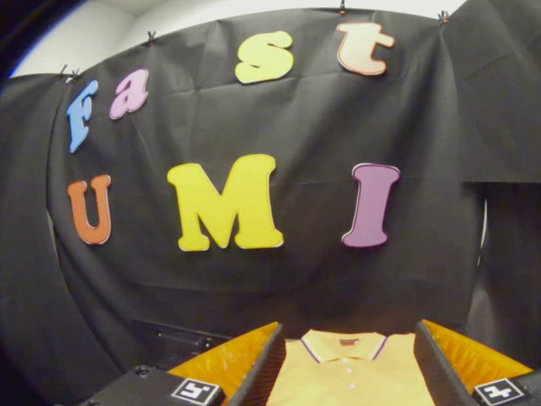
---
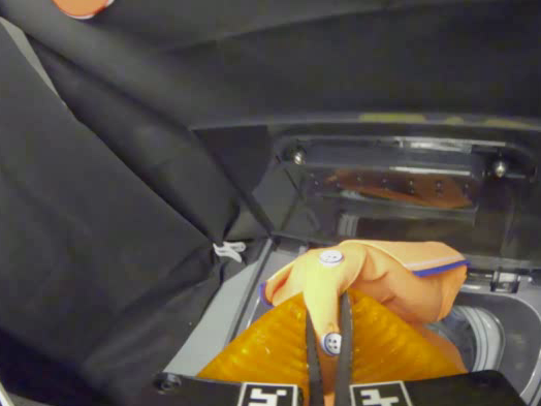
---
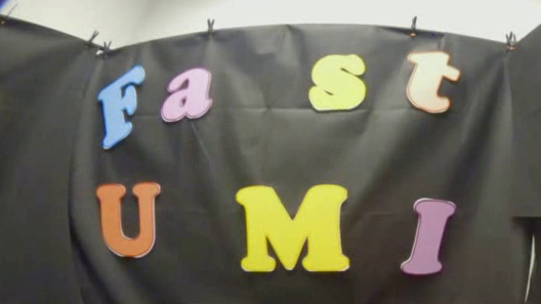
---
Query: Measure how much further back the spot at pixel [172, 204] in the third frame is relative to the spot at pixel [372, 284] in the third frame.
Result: 22.7 centimeters
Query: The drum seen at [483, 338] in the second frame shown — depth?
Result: 27.1 centimeters
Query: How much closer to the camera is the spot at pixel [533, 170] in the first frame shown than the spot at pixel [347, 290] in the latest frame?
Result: 64.4 centimeters
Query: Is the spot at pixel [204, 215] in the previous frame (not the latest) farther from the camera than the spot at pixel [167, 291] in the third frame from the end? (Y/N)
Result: Y
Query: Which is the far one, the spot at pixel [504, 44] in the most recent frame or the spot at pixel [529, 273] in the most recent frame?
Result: the spot at pixel [504, 44] in the most recent frame
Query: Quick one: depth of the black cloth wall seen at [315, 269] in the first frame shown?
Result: 78.1 centimeters
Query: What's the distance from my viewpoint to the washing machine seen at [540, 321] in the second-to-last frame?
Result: 21.6 centimeters
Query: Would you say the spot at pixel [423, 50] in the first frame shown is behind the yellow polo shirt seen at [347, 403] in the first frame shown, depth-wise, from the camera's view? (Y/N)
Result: Y
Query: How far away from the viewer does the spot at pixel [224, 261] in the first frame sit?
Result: 83.0 centimeters
